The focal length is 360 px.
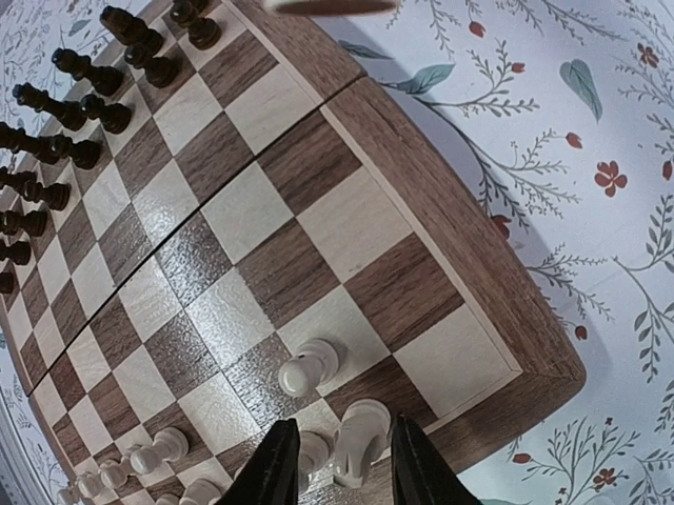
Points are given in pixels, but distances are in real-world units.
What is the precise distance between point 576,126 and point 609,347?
3.86 inches

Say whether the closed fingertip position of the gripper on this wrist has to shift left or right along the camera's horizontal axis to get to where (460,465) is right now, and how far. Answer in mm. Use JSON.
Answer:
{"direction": "right", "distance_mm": 44}

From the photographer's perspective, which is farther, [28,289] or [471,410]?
[28,289]

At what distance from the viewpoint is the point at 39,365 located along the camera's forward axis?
16.3 centimetres

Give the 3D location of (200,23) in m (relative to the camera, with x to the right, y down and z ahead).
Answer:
(-0.063, -0.103, 0.133)

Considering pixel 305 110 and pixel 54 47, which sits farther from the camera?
pixel 54 47

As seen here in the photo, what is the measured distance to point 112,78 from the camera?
152mm

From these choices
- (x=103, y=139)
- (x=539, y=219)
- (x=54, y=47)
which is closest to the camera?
(x=539, y=219)

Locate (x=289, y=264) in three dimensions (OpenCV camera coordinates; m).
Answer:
(-0.018, 0.005, 0.128)

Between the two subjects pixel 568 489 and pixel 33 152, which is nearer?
pixel 568 489

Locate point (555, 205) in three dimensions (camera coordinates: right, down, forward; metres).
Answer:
(0.091, -0.018, 0.131)

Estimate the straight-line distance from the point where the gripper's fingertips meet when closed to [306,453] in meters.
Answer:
0.033

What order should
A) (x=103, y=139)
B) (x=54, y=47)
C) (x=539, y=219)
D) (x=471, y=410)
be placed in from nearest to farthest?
1. (x=471, y=410)
2. (x=539, y=219)
3. (x=103, y=139)
4. (x=54, y=47)

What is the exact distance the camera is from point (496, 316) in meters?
0.111

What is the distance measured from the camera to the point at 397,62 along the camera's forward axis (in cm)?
14.9

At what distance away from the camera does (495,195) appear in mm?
137

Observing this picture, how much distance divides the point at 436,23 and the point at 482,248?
4.47 inches

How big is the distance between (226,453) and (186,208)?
0.346 feet

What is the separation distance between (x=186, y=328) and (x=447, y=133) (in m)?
0.136

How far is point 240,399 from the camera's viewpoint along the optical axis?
131 millimetres

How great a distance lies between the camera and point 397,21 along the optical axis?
0.492 ft

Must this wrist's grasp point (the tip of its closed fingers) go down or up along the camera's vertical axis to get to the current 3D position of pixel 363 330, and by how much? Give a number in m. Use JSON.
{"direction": "up", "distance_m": 0.024}

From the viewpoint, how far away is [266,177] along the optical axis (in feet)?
0.433

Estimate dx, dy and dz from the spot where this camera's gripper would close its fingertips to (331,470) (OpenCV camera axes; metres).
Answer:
(-0.004, 0.033, 0.027)

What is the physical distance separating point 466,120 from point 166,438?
189 mm

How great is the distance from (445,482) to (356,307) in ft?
0.228

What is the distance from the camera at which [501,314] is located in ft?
0.363
